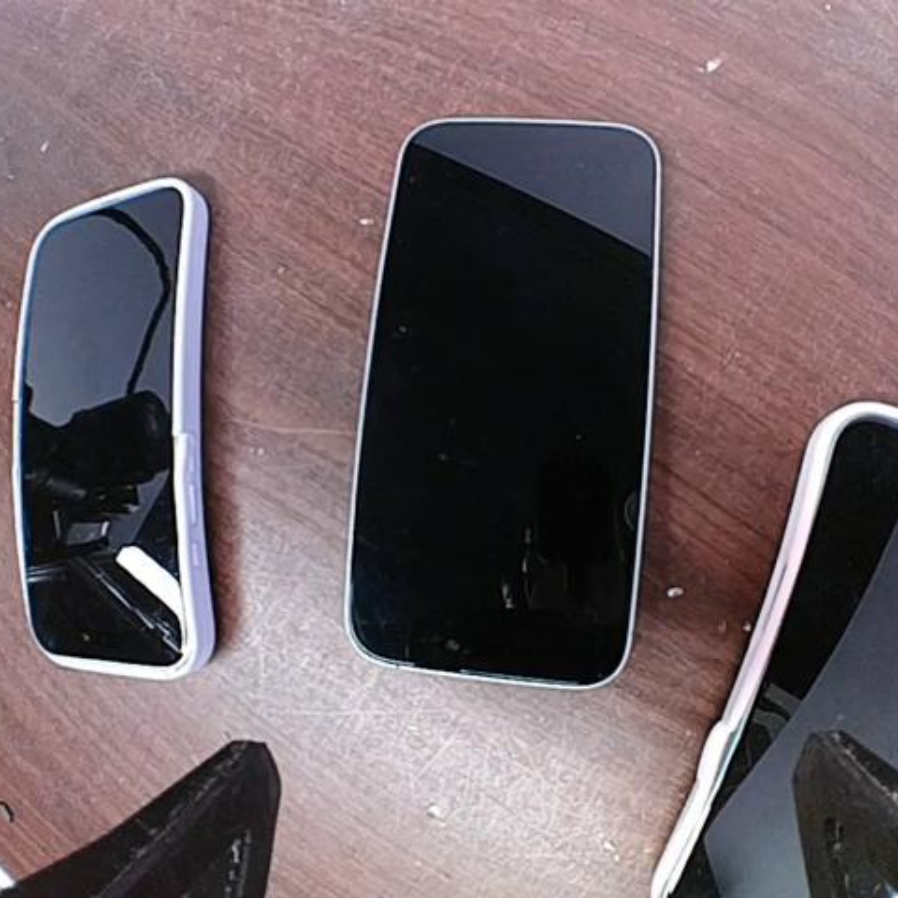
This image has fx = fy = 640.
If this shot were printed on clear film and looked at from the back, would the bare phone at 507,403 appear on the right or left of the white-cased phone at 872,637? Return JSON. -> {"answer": "right"}
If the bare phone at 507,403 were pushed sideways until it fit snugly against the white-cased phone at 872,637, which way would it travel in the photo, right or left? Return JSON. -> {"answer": "right"}
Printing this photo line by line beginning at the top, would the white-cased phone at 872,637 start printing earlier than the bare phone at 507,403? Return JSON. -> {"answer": "no"}
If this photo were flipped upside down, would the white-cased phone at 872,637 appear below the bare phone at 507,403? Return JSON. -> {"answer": "no"}
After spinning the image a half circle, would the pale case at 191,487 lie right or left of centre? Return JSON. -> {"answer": "right"}
